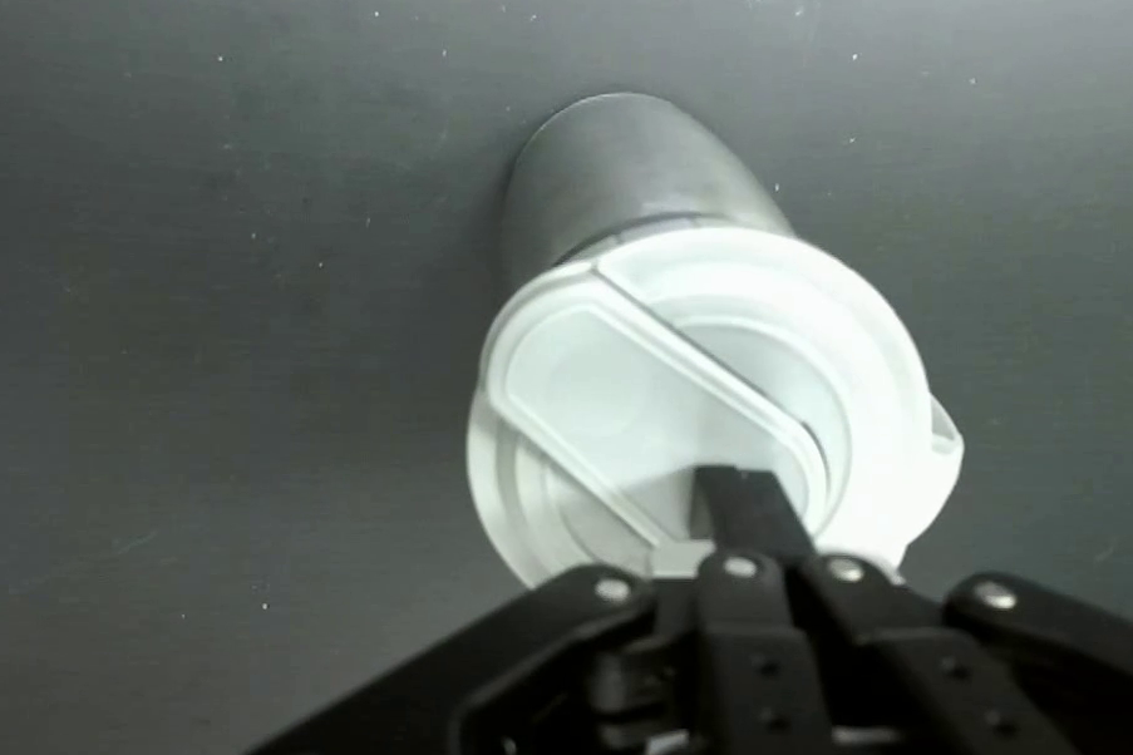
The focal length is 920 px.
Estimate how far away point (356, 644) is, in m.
0.483
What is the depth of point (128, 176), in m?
0.385
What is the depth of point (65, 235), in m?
0.395
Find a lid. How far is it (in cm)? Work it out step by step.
Position in the image: (690, 353)
Edge pixels: (472, 413), (926, 389)
Size in pixels = sqrt((926 - 472)^2 + (413 - 389)^2) = 455 px
True size ≈ 8.7 cm
Depth = focal length * true size / size in pixels = 920 * 8.7 / 455 = 17.6 cm
